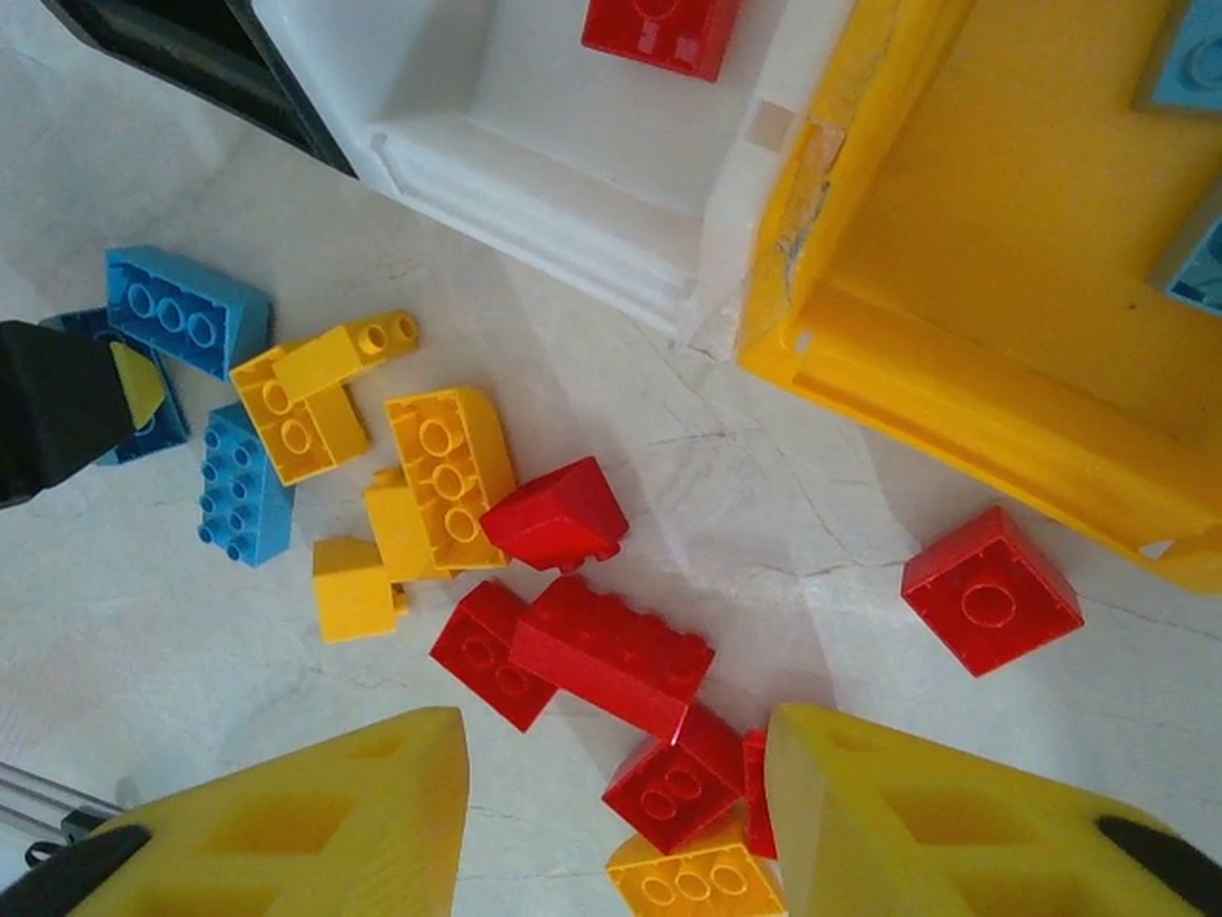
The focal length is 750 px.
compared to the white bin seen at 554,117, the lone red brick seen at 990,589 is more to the right in this shot.
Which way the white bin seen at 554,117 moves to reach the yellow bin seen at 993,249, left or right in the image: right.
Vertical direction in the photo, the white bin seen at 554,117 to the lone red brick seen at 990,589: down.
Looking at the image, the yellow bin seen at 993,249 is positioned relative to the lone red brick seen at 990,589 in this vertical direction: up.
